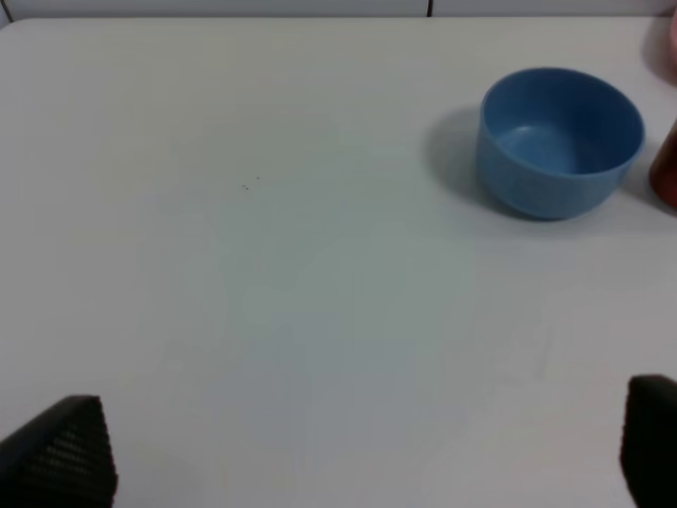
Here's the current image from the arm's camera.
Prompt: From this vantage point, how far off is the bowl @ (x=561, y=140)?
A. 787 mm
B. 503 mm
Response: B.

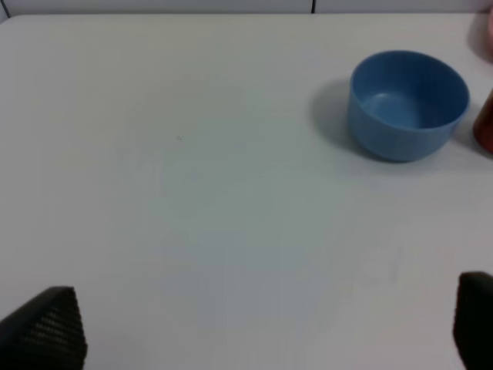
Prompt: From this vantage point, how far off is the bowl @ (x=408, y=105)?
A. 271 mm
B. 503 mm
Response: B.

